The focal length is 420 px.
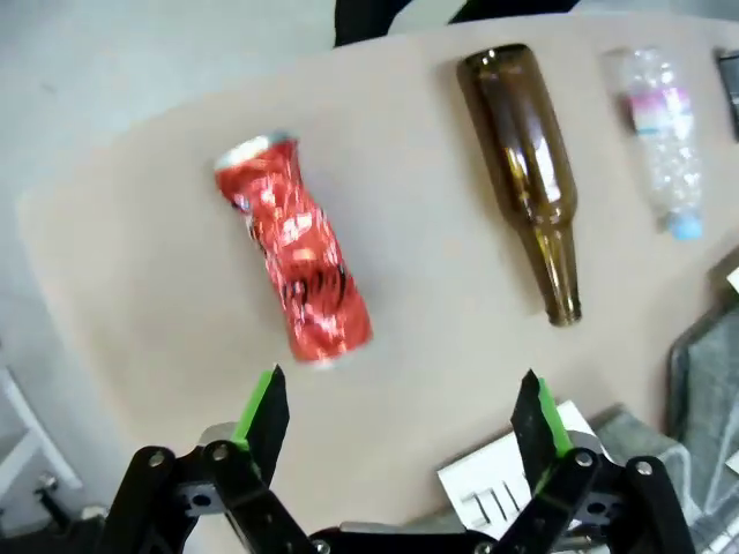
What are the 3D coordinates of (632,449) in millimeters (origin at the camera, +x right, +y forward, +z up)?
(227, 294, -144)

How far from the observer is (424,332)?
0.296 metres

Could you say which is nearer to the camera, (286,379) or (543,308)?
(286,379)

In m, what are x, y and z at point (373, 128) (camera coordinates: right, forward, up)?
(0.002, 0.262, 0.101)

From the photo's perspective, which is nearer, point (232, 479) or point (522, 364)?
point (232, 479)

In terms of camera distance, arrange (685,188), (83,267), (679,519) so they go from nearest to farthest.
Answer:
(679,519)
(83,267)
(685,188)

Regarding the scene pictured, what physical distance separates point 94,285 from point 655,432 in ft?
1.539

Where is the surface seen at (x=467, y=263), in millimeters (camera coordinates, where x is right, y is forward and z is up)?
(69, 292, 14)

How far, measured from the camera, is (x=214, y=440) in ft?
0.347

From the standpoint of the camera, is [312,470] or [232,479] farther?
[312,470]

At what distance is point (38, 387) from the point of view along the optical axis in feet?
2.525

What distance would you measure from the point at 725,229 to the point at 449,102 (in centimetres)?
36.4

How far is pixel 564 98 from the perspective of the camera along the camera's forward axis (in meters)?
0.283

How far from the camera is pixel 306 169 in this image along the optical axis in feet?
0.847

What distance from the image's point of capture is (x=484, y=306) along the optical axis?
0.988ft

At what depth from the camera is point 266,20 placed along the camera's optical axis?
83.2 centimetres

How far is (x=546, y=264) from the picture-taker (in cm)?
26.4

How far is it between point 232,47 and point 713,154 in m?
0.942

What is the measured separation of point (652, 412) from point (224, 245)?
45.2 cm

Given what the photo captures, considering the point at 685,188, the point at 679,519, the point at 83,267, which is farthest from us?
the point at 685,188

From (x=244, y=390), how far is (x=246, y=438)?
18.0 centimetres

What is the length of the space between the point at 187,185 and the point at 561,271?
9.97 inches

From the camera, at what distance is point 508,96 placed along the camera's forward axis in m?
0.224
